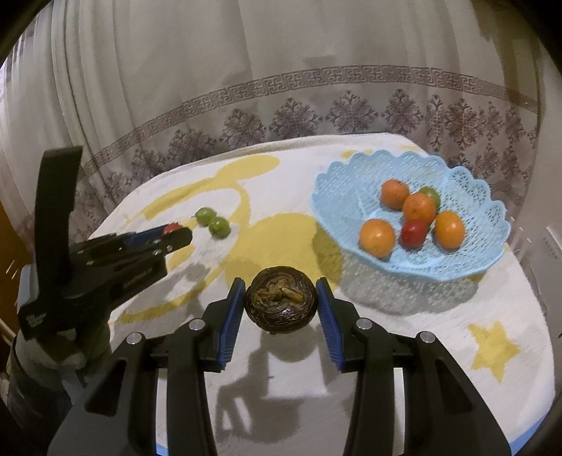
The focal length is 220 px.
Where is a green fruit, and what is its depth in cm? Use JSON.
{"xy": [219, 227], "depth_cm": 28.2}
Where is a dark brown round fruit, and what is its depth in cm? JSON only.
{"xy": [281, 301], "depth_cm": 10.7}
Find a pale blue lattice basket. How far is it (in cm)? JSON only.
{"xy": [346, 196], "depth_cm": 24.8}
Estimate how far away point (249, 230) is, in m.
0.292
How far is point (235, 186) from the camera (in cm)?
39.7
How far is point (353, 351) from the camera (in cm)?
6.6
